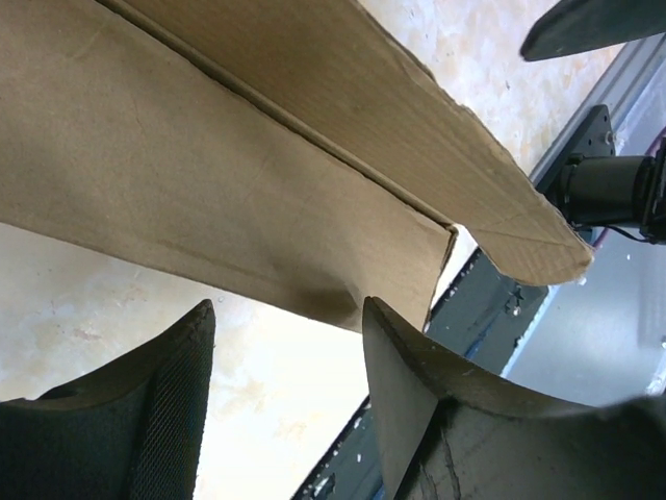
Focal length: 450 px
I need to move sideways to line up with the box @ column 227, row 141, and the move is 0.017 m to the left.
Along where the gripper points, the separation between its tips and the box is 0.015 m.
Right now, the cardboard @ column 31, row 117 is 0.092 m from the gripper tips.
